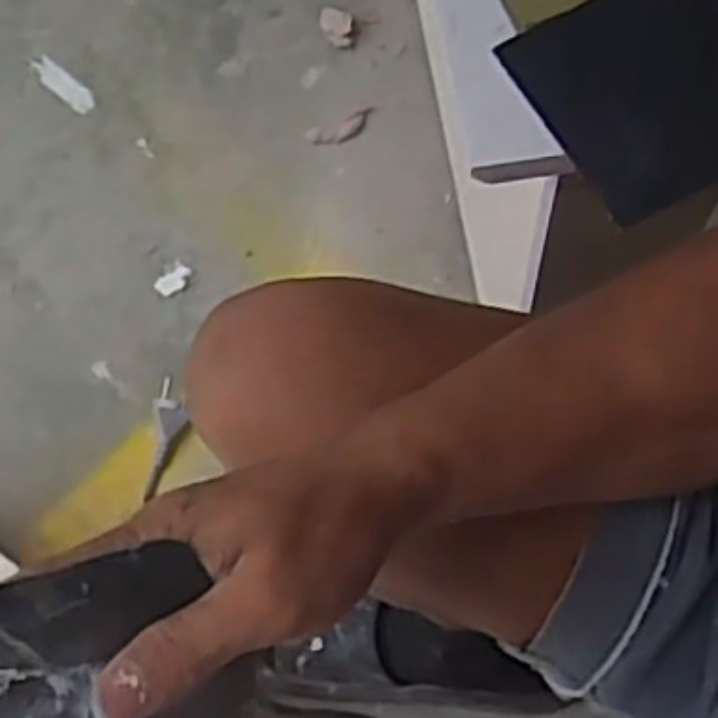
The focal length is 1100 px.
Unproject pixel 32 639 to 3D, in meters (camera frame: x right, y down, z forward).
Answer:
(-0.105, 0.090, 0.361)

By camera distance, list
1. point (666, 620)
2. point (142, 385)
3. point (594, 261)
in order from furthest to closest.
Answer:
1. point (142, 385)
2. point (594, 261)
3. point (666, 620)

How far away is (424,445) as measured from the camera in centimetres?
40.4

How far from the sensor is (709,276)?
17.37 inches

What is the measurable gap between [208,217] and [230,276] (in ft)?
0.209

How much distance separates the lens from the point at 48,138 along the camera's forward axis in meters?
1.082

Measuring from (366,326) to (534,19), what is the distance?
0.592 ft

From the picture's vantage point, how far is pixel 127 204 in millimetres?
1044

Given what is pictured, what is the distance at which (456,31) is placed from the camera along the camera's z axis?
537mm

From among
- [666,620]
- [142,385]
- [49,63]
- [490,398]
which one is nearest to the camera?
[490,398]

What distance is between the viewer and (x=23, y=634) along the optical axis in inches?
14.08

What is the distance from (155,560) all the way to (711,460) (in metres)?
0.225

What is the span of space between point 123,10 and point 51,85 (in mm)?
112

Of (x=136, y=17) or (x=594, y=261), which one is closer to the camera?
(x=594, y=261)

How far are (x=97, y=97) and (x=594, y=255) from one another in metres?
0.650

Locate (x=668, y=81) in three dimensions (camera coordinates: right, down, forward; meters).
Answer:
(0.146, -0.131, 0.511)

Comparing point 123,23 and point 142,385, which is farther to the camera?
point 123,23

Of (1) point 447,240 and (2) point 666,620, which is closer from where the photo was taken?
(2) point 666,620

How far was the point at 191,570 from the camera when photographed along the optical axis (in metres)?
0.372

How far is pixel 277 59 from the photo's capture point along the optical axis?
1.099 metres

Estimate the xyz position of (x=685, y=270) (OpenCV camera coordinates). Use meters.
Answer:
(0.134, -0.037, 0.450)

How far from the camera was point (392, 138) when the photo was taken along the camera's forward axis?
105.0 centimetres

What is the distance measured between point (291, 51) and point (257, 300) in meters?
0.677
